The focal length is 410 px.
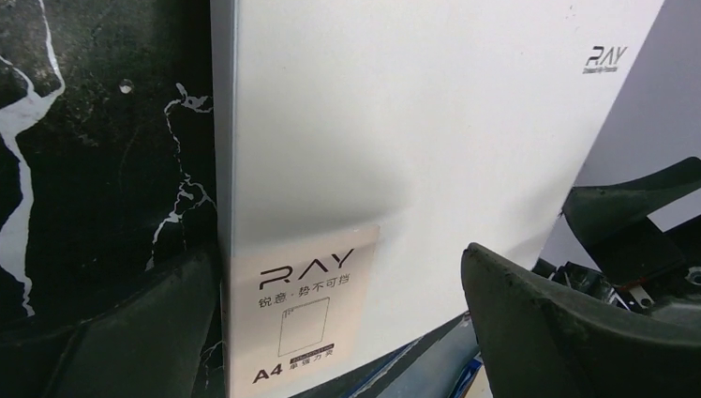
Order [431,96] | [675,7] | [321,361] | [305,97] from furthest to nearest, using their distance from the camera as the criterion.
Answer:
[675,7], [321,361], [431,96], [305,97]

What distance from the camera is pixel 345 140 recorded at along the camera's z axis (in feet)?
0.426

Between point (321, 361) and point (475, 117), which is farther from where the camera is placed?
point (321, 361)

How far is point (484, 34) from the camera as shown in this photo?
0.144 metres

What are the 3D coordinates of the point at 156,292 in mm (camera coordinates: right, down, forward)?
(-47, 23, 98)

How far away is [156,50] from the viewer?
0.101m

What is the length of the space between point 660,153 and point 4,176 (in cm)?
78.4

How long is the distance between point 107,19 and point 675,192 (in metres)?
0.356

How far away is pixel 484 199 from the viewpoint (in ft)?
0.670

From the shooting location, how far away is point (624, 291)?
297 millimetres

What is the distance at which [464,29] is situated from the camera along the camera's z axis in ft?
0.448

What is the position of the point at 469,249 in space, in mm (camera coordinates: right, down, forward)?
(41, 17, 140)

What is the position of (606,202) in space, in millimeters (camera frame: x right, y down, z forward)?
(180, 2, 284)

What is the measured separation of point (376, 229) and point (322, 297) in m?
0.035

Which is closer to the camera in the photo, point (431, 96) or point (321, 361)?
point (431, 96)

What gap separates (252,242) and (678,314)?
22.2 cm

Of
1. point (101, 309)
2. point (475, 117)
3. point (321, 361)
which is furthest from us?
point (321, 361)

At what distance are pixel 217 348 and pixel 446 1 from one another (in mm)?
165

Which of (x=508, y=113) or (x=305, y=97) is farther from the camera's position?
(x=508, y=113)

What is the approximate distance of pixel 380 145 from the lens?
0.461 feet

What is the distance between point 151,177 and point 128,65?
0.108 feet

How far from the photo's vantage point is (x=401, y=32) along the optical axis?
12.1cm

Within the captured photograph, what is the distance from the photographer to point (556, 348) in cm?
8.1
